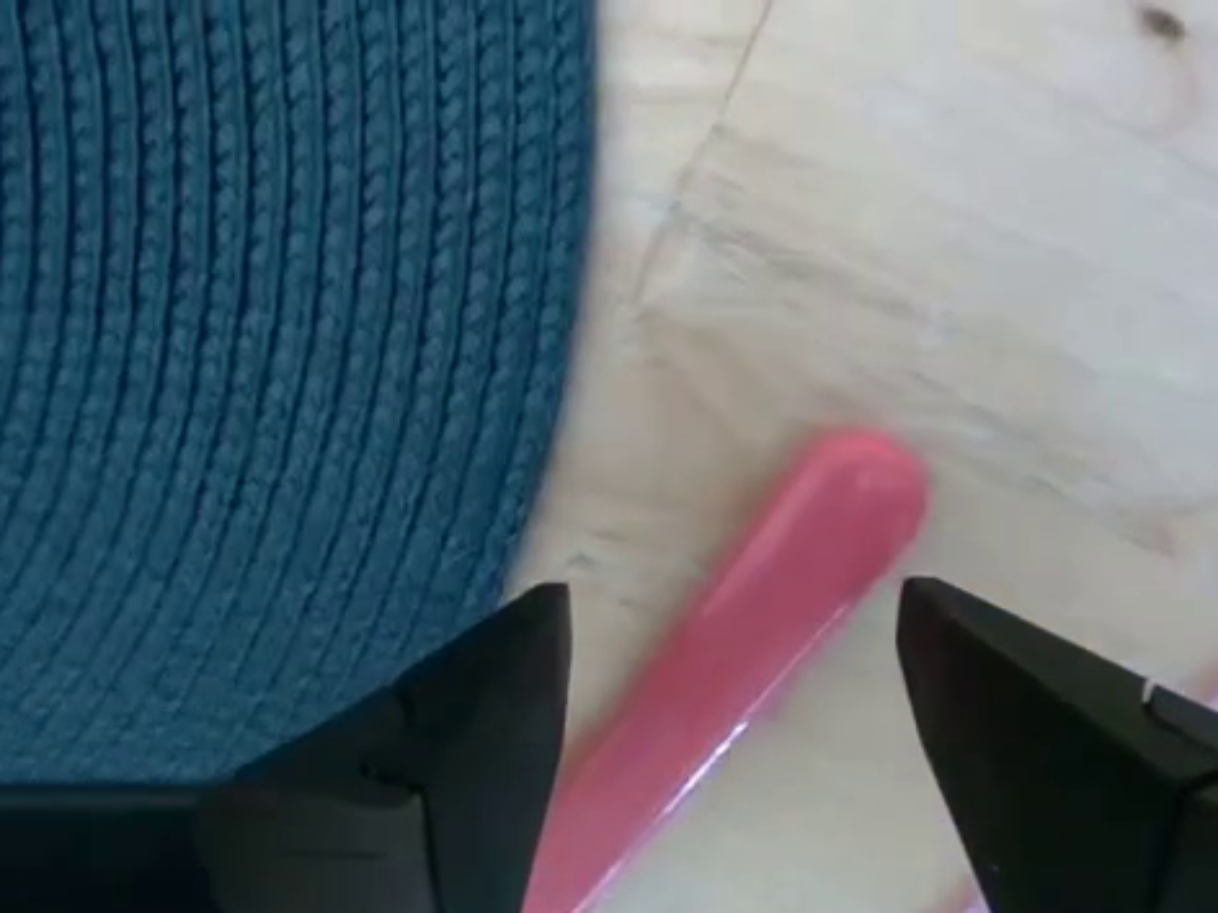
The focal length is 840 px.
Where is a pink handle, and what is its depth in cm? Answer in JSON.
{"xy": [834, 530], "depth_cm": 11.9}
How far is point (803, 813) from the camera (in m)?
0.128
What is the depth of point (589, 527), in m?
0.123
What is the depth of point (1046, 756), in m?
0.073
